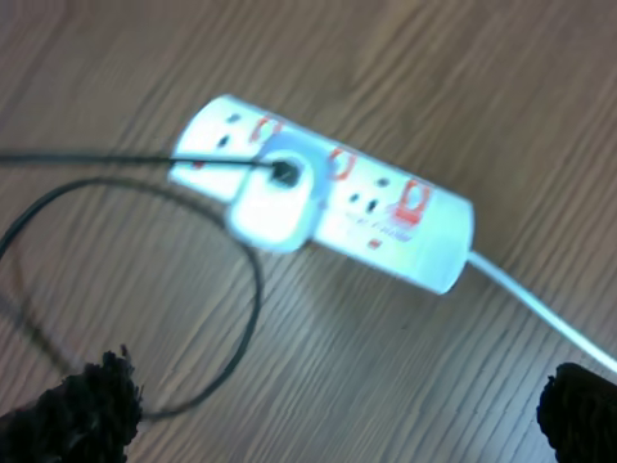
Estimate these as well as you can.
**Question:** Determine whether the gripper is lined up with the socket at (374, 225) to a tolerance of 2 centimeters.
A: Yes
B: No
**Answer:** B

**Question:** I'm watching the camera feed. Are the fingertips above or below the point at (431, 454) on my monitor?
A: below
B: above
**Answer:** B

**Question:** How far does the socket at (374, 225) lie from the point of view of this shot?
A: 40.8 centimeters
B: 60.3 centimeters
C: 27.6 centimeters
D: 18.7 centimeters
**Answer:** C

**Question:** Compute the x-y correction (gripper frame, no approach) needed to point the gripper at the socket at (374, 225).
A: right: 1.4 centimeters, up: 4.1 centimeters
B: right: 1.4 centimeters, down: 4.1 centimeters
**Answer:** B

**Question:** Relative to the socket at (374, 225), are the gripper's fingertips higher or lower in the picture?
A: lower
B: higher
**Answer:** A

